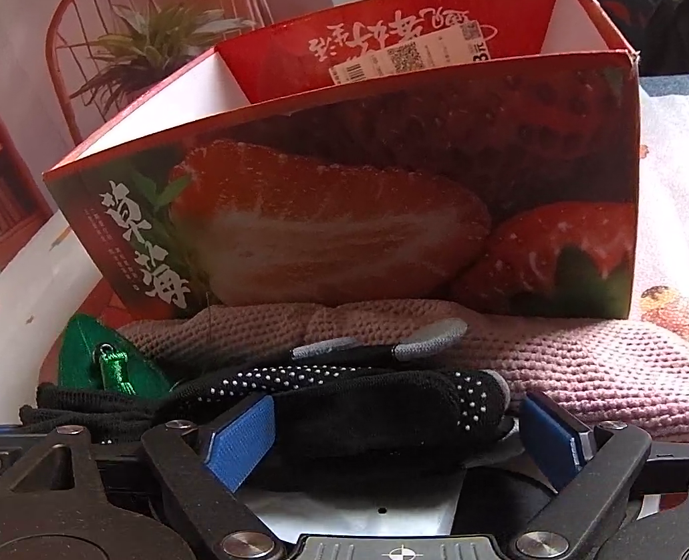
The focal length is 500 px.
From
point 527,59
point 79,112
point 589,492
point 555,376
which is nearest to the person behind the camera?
point 589,492

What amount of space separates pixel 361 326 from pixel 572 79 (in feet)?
0.422

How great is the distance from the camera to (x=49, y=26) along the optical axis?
26.89 inches

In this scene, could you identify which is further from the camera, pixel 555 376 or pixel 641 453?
pixel 555 376

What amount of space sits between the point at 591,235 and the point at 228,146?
15.3 cm

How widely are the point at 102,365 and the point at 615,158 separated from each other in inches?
8.58

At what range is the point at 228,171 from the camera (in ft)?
0.692

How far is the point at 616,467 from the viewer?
0.073 meters

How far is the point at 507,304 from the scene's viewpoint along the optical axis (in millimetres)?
218

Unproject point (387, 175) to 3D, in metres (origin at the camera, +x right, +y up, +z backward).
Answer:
(0.016, 0.040, -0.189)

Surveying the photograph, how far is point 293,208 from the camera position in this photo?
0.705 ft

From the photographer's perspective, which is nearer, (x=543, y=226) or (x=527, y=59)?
(x=527, y=59)

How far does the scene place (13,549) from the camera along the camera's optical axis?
50 mm

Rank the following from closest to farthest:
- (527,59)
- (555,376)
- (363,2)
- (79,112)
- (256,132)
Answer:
(527,59) → (555,376) → (256,132) → (363,2) → (79,112)

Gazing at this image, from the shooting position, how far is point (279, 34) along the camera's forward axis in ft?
1.265

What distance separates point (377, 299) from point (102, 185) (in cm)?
15.7

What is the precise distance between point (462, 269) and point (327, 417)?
0.101m

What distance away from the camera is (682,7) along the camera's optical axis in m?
0.683

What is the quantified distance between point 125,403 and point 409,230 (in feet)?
0.426

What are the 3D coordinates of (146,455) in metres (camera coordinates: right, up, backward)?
(-0.039, -0.034, -0.088)

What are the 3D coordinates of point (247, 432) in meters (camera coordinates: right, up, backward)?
(-0.025, -0.038, -0.121)

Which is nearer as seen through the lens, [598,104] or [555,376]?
[598,104]

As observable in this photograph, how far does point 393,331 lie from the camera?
8.02 inches
